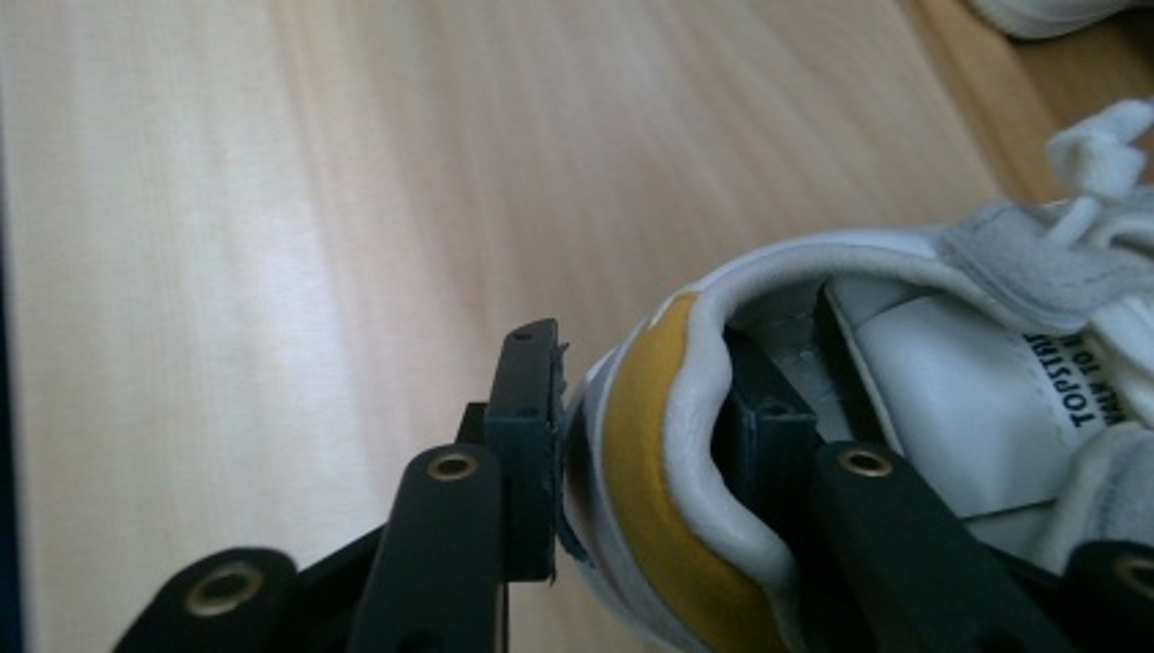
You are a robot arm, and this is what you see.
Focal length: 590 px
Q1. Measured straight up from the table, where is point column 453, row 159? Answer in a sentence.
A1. Its height is 0.000 m.

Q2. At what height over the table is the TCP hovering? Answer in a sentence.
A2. I'd estimate 0.054 m.

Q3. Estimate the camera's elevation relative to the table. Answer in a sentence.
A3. The camera is at 0.162 m.

